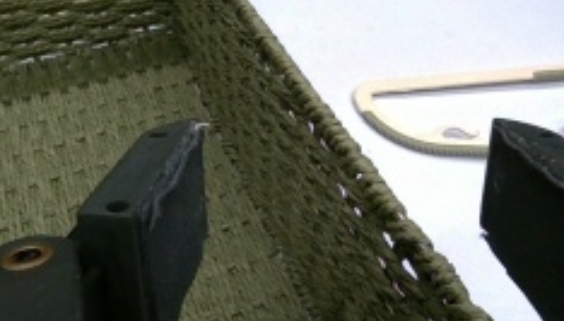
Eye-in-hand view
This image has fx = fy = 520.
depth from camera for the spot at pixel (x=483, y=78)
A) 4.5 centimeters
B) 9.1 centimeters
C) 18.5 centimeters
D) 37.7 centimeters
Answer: D)
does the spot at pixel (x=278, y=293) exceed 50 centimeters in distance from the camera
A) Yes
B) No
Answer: B)
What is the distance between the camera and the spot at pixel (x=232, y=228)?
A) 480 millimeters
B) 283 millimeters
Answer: B)
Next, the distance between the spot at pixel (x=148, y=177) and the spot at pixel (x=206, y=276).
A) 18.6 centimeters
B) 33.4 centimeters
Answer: A)
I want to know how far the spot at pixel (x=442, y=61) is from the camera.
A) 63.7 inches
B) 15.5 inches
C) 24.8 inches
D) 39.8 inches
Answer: B)
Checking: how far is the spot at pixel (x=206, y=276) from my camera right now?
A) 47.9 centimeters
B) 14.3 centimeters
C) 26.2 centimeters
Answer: C)
